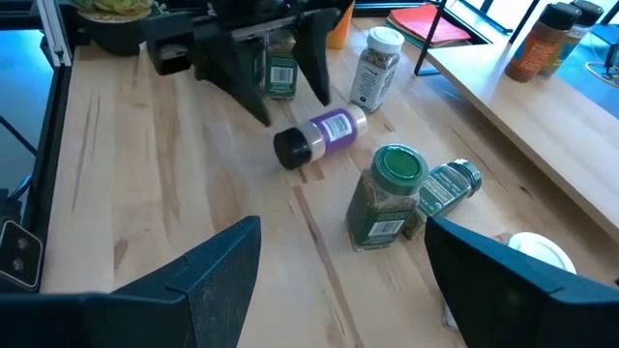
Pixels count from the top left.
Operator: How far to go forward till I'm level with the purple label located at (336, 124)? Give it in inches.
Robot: 9.6 inches
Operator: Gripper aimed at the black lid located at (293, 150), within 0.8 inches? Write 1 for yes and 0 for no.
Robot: 0
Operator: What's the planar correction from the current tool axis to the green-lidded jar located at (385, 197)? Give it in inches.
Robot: right: 1.8 inches / down: 1.9 inches
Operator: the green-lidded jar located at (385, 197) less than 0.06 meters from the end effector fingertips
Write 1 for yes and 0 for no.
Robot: 0
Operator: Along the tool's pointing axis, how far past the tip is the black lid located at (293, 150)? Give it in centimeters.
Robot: 21.0 centimeters
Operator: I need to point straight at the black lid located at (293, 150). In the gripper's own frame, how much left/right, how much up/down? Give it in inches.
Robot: left: 1.3 inches / down: 1.2 inches
